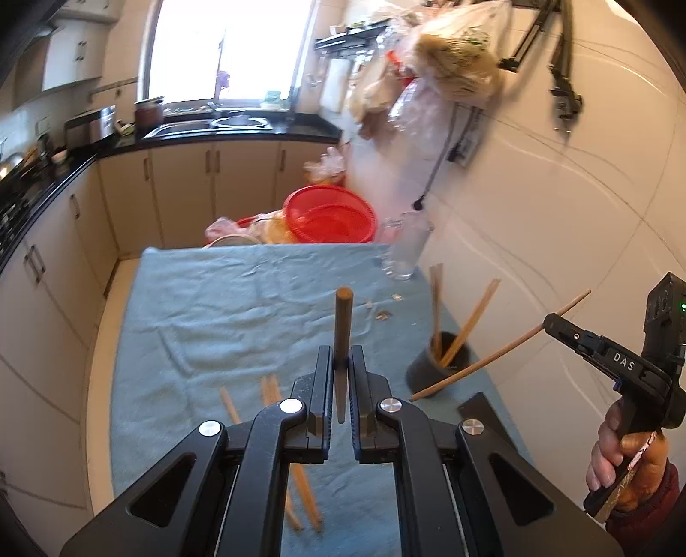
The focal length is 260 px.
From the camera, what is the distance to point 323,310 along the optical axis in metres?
0.517

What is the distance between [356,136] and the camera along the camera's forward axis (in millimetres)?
1171

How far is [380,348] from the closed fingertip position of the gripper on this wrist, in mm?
368

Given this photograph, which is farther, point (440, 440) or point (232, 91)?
point (232, 91)

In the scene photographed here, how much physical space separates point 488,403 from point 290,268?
20.00 inches

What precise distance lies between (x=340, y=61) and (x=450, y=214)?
50.18 inches

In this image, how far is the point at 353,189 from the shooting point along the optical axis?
1.257m

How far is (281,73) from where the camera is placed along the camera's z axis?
1.387m

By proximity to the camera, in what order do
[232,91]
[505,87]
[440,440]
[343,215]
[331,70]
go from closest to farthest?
[440,440]
[505,87]
[343,215]
[331,70]
[232,91]

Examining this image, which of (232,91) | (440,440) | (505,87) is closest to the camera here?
(440,440)

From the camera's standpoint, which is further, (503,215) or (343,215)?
(343,215)

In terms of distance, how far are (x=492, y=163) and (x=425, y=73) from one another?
0.917ft

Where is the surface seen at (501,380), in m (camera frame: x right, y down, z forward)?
(0.420, 0.248, 0.566)

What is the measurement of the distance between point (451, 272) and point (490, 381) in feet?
1.166

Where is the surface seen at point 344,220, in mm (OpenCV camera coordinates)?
(15, -263, 1046)

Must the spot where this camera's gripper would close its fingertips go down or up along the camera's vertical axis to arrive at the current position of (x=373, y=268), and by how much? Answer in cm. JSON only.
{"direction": "up", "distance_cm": 7.8}

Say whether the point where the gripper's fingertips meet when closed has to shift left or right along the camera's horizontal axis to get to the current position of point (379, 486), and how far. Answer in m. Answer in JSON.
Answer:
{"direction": "right", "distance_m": 0.056}

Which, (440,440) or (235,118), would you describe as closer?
(440,440)

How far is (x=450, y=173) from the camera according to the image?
2.220 feet

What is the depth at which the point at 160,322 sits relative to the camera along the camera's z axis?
39.5 cm

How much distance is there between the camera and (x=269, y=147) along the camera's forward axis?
49.22 inches

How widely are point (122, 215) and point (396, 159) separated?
1548 mm

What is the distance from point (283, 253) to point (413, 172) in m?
0.542

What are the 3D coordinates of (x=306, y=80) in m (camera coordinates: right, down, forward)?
(-0.234, -1.392, 1.381)

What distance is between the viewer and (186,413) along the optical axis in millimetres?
303

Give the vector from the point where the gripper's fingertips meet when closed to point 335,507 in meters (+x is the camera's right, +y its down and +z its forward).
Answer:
(-0.008, 0.263, 0.129)

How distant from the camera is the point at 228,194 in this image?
1.360m
